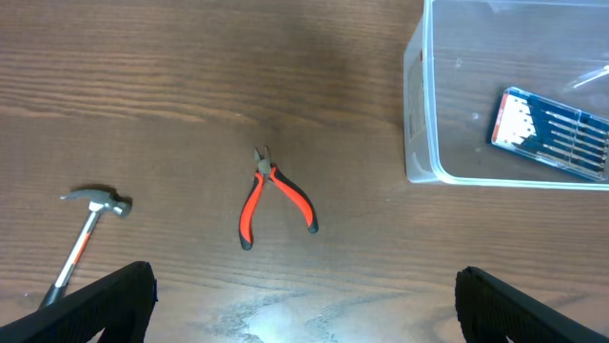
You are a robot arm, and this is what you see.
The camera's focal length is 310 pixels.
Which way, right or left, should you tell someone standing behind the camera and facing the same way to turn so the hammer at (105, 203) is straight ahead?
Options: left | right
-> left
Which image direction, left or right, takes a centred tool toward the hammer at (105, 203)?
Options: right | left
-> left
